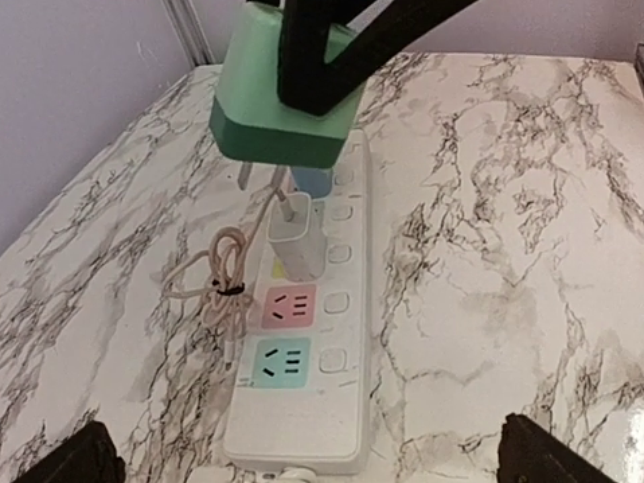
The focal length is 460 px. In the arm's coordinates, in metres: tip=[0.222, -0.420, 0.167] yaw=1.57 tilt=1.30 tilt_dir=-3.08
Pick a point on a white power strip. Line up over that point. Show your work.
White power strip: at (299, 413)
Going straight down, the gripper lands: below the picture
Error right in the picture: about -0.037 m
Error up in the picture: about 0.070 m
Picture right, in the arm's axes = (cos(yaw), sin(yaw)) = (cos(1.57), sin(1.57)) = (0.001, 1.000)
Picture up, in the arm's axes = (-sin(yaw), cos(yaw)) = (-1.000, 0.001)
Move = error right * picture right + error up * picture up = -0.037 * (0.001, 1.000) + 0.070 * (-1.000, 0.001) = (-0.070, -0.037) m
Target = tip + move = (0.222, -0.420) + (-0.070, -0.037) = (0.152, -0.457) m
Distance to move = sqrt((-0.070)^2 + (-0.037)^2) = 0.079 m
Lined up before moving (within 0.02 m)? 0.079 >= 0.02, so no
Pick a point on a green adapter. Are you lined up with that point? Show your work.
Green adapter: at (254, 128)
Going straight down, the gripper lands: below the picture
Error right in the picture: about -0.004 m
Error up in the picture: about 0.077 m
Picture right, in the arm's axes = (cos(yaw), sin(yaw)) = (cos(1.57), sin(1.57)) = (0.001, 1.000)
Picture up, in the arm's axes = (-sin(yaw), cos(yaw)) = (-1.000, 0.001)
Move = error right * picture right + error up * picture up = -0.004 * (0.001, 1.000) + 0.077 * (-1.000, 0.001) = (-0.077, -0.004) m
Target = tip + move = (0.222, -0.420) + (-0.077, -0.004) = (0.145, -0.424) m
Distance to move = sqrt((-0.077)^2 + (-0.004)^2) = 0.077 m
Lined up (within 0.02 m)? 0.077 >= 0.02, so no
